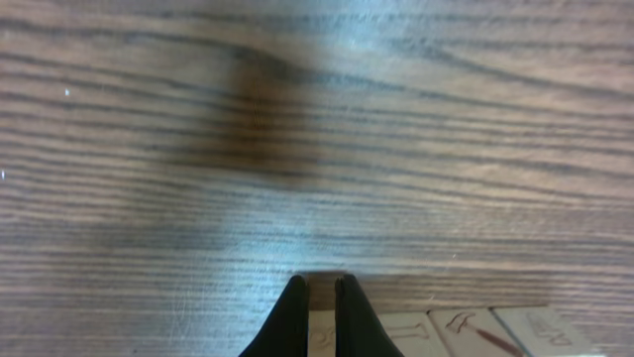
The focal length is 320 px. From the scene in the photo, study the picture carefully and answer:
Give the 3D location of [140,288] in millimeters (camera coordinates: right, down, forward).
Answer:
(-72, 44, 129)

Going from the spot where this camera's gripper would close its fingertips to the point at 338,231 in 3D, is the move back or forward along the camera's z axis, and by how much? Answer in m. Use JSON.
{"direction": "forward", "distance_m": 0.034}

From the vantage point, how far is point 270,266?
131 mm

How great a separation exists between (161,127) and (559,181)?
0.510 feet

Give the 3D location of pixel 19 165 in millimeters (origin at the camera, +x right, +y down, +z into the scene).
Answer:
(-103, -5, 109)

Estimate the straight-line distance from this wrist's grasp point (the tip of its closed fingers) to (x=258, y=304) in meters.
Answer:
0.052

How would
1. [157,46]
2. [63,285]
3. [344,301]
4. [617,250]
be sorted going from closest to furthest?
[344,301] → [157,46] → [63,285] → [617,250]

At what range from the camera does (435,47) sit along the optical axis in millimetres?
110

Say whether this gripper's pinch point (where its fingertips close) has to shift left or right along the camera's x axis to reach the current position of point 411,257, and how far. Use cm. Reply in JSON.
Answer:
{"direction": "right", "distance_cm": 4.0}

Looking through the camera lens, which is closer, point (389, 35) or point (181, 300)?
point (389, 35)

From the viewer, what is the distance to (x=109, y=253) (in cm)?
12.3

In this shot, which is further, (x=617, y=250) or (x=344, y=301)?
(x=617, y=250)

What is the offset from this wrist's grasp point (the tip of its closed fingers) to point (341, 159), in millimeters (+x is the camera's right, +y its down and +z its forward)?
(9, -41, 24)

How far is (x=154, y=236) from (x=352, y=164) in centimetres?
8.0

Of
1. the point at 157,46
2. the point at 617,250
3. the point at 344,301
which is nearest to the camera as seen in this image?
the point at 344,301

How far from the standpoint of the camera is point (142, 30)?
0.100 metres

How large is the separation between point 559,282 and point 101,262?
19.8cm

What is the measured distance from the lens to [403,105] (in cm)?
11.5

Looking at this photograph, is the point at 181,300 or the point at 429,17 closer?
the point at 429,17

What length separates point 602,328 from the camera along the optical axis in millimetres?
161

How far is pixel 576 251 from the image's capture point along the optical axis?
144 mm

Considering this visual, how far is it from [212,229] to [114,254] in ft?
0.128

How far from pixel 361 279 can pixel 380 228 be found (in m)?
0.025

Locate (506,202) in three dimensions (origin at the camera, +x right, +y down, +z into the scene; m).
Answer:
(0.078, 0.010, 0.132)

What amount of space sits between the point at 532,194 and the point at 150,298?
0.163m

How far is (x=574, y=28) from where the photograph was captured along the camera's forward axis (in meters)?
0.112

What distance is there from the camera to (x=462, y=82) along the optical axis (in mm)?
115
